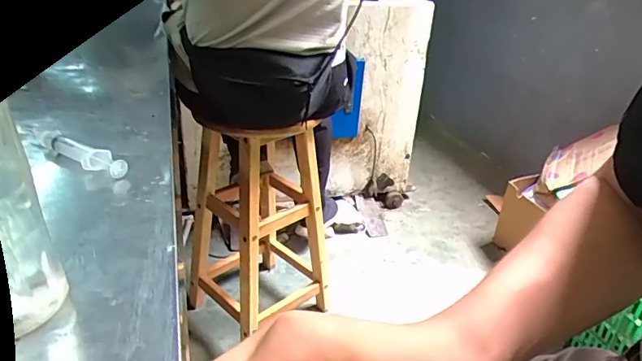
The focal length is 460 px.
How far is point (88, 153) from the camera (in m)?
0.416
